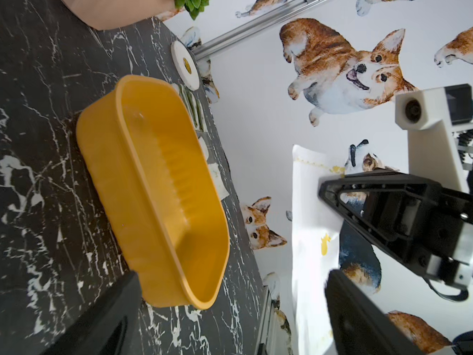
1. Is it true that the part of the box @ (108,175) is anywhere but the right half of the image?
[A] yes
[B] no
A
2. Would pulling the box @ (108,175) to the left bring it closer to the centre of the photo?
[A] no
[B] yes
A
